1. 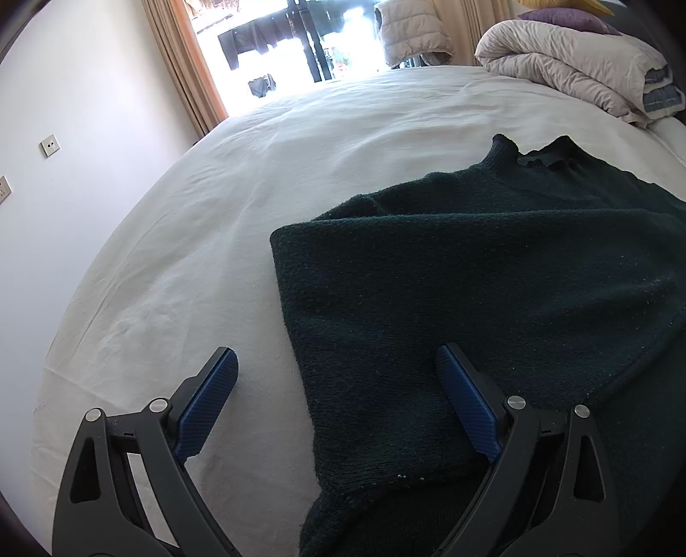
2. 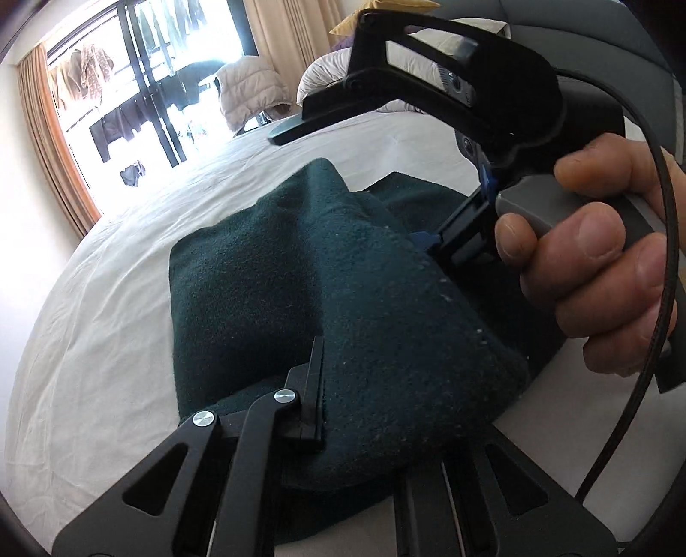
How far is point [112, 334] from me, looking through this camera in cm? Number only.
24.5
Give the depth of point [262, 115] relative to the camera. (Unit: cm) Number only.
168.2
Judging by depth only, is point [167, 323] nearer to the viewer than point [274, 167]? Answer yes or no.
Yes
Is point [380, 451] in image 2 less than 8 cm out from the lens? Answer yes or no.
Yes
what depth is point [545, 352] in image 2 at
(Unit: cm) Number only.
11.5
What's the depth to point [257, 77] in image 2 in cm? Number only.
145.7
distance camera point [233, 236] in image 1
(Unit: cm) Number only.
21.4
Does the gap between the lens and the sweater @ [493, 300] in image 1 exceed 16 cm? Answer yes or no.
No
